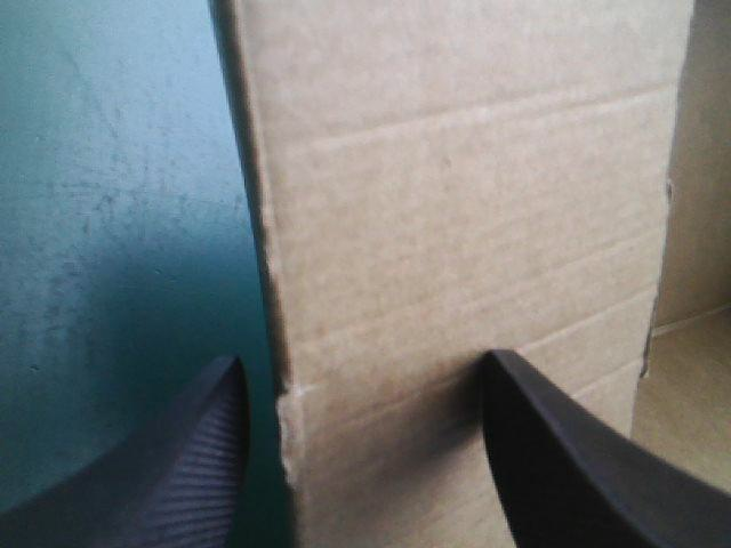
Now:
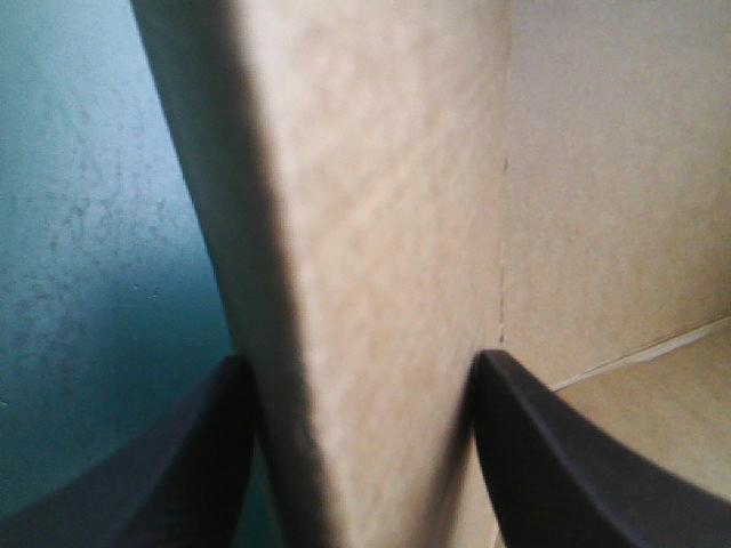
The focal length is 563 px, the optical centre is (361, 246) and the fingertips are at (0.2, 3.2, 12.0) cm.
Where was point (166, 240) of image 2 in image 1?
[186, 231]
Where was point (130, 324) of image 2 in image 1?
[150, 305]
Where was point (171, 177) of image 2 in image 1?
[192, 174]
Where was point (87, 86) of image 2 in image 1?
[121, 87]
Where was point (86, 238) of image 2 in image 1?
[114, 224]
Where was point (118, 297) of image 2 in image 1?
[140, 280]
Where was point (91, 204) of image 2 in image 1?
[121, 194]
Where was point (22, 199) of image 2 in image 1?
[59, 185]
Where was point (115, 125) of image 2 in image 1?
[145, 123]
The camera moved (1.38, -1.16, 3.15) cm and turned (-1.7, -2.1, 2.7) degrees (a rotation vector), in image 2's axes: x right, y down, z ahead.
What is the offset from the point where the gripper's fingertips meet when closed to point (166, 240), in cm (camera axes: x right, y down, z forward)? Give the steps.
Match in image 1: (186, 231)
Lens distortion: small
With the camera's turn undone = (186, 231) rotated by (1.7, 2.1, -2.7) degrees = (207, 222)
Parallax in x = 207 − 166 = 41 px
Pixels from centre = 207 − 361 = -154 px
Depth = (focal length × move right − pixels from centre × move ahead) ÷ parallax = (563 × 1.38 − (-154) × 3.15) ÷ 41 = (776.94 − (-485.1)) ÷ 41 = 1262.04 ÷ 41 = 30.8 cm
Right of the camera = (x − centre x) × depth ÷ focal length = (166 − 361) × 30.8 ÷ 563 = -10.7 cm
Down from the camera = (y − centre y) × depth ÷ focal length = (240 − 246) × 30.8 ÷ 563 = -0.3 cm
Offset = (right, down, depth) − fingertips = (-10.7, -0.3, 30.8) − (0.2, 3.2, 12.0) = (-10.9, -3.5, 18.8) cm
If I closed now, would that point be between the fingertips? no
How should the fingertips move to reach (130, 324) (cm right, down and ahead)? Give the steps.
Match in image 1: (150, 305)
Lens distortion: small
With the camera's turn undone = (150, 305) rotated by (1.7, 2.1, -2.7) degrees = (176, 297)
Parallax in x = 176 − 130 = 46 px
Pixels from centre = 176 − 361 = -185 px
Depth = (focal length × move right − pixels from centre × move ahead) ÷ parallax = (563 × 1.38 − (-185) × 3.15) ÷ 46 = (776.94 − (-582.75)) ÷ 46 = 1359.69 ÷ 46 = 29.6 cm
Right of the camera = (x − centre x) × depth ÷ focal length = (130 − 361) × 29.6 ÷ 563 = -12.1 cm
Down from the camera = (y − centre y) × depth ÷ focal length = (324 − 246) × 29.6 ÷ 563 = 4.1 cm
Offset = (right, down, depth) − fingertips = (-12.1, 4.1, 29.6) − (0.2, 3.2, 12.0) = (-12.3, 0.9, 17.6) cm
If I closed now, would that point be between the fingertips? no
